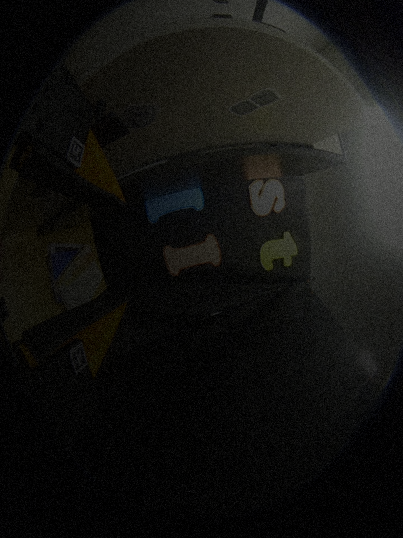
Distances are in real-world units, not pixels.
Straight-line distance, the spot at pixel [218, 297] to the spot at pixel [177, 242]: 37.1 cm.
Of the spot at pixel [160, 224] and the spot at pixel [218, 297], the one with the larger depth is the spot at pixel [218, 297].
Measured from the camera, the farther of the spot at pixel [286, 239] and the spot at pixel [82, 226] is the spot at pixel [286, 239].
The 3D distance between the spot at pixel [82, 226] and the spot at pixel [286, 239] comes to 115.4 cm.
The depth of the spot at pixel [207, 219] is 75.8 cm.
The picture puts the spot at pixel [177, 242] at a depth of 78.9 cm.
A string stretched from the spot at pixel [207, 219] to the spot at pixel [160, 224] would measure 23.3 cm.
